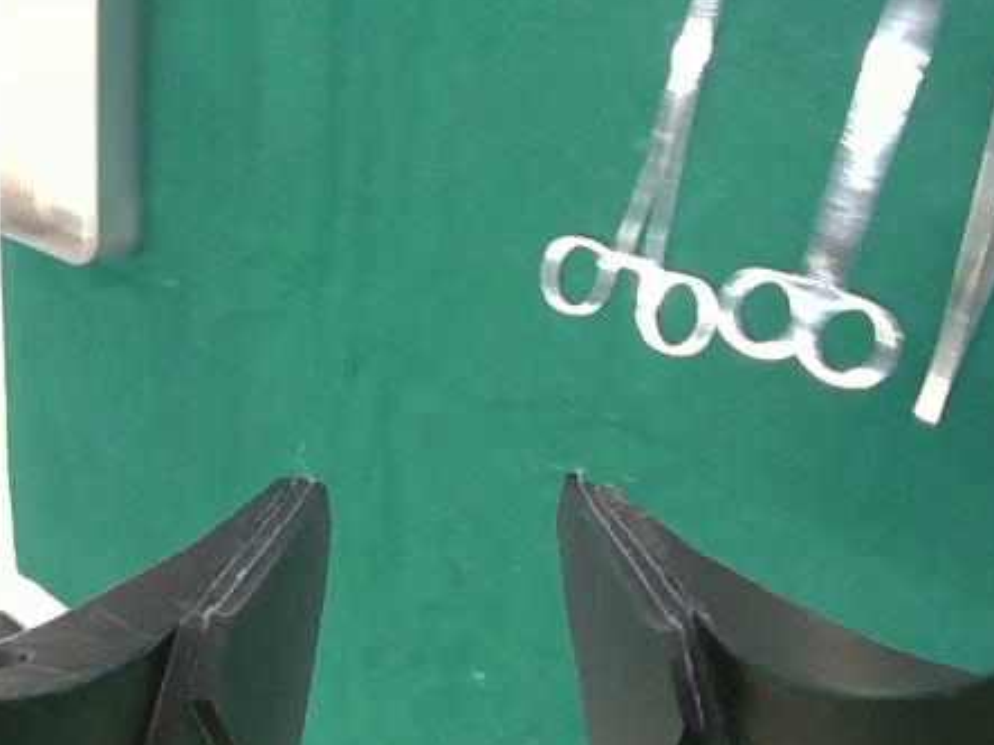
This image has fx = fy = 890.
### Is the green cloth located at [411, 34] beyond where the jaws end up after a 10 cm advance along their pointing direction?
yes

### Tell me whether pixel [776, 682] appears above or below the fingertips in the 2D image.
below

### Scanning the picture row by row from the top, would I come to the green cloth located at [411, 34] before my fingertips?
yes

